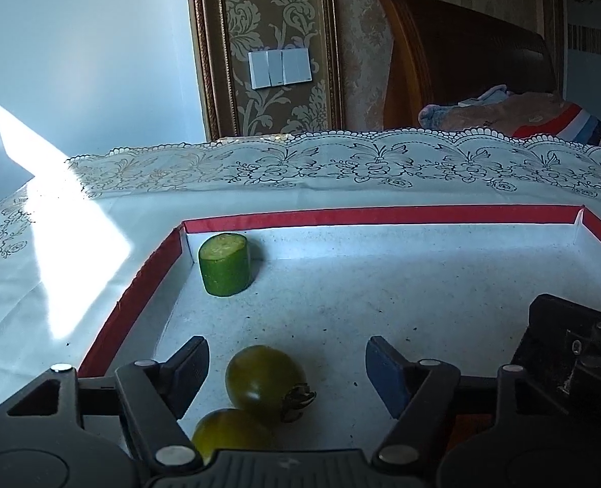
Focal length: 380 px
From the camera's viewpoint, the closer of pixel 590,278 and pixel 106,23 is pixel 590,278.
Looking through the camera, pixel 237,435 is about 11.7 cm away.
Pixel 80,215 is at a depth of 37.5 cm.
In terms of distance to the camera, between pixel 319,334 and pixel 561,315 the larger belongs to pixel 319,334.
